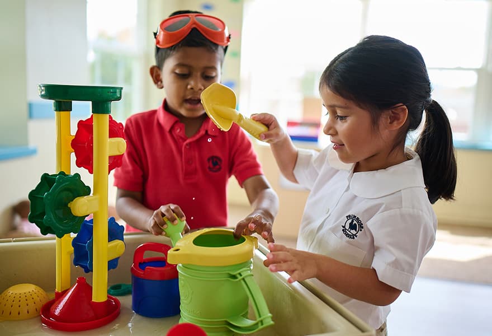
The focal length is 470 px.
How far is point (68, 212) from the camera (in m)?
0.64
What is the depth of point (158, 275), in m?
0.70
